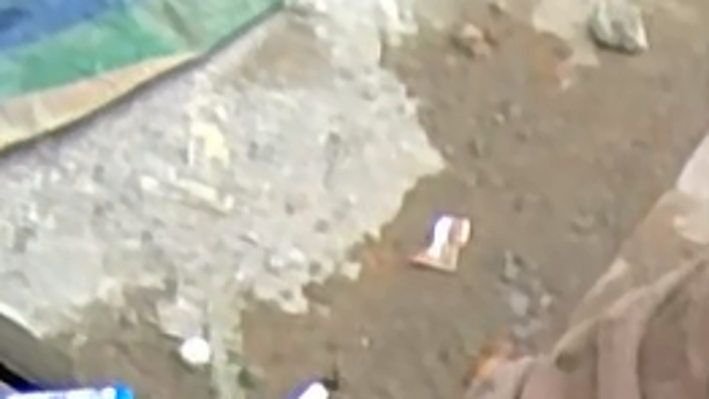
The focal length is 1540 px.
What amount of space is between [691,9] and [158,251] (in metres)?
0.29

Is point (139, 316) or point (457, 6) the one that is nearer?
point (139, 316)

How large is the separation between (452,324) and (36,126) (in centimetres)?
21.7

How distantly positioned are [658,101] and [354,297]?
0.600 ft

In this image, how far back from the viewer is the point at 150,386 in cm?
69.1

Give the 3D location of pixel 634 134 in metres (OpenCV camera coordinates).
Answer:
(0.136, -0.032, 0.744)

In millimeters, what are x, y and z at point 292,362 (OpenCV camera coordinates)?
(-28, 73, 696)

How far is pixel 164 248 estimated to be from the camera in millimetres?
725

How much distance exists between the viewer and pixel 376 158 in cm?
74.1

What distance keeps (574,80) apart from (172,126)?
19.8 cm

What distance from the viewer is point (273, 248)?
0.72 meters

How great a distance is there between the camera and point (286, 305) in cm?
70.9

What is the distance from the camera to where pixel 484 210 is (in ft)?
2.37

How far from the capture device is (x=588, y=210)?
72.0cm

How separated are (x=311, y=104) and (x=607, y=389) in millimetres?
395

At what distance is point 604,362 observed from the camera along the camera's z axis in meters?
0.39

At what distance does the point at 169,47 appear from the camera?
0.76m

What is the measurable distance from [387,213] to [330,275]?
0.04m

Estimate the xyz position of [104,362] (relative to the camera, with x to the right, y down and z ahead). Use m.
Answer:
(-0.111, 0.072, 0.696)
